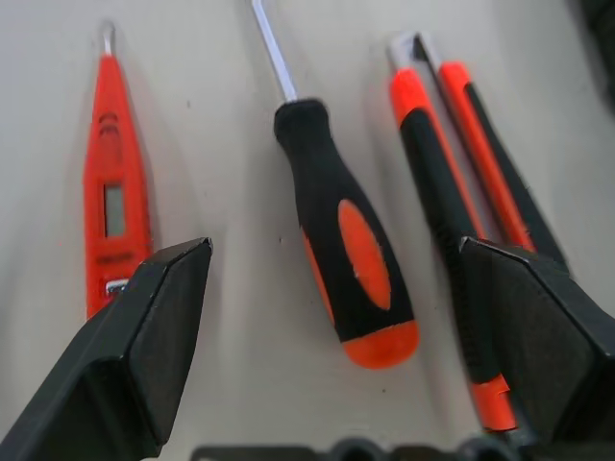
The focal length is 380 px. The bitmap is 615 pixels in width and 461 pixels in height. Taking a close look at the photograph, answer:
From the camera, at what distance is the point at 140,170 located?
0.409 feet

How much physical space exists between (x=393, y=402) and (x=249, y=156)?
0.094m

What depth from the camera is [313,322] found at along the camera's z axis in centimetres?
12.0

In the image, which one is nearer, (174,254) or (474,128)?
(174,254)

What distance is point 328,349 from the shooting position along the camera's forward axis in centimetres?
11.8

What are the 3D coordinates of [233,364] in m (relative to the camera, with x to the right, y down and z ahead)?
(-0.022, 0.039, 0.114)

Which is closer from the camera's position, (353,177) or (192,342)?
(192,342)

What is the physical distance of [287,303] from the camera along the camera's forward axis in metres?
0.120

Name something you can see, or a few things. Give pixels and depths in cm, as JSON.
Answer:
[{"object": "screwdriver", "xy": [346, 260], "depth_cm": 10.8}, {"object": "orange tester pen", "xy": [110, 206], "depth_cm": 11.9}]

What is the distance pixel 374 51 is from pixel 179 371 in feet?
0.459

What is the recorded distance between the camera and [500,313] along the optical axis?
0.271 feet

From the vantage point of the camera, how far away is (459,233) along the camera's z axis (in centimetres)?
12.2

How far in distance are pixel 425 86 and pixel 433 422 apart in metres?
0.121

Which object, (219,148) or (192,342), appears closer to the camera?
(192,342)

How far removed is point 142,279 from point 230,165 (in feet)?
0.226

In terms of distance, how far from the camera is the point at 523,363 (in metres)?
0.075

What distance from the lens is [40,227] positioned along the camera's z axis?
12.1 cm

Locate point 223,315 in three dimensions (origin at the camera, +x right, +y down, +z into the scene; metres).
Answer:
(-0.025, 0.025, 0.118)
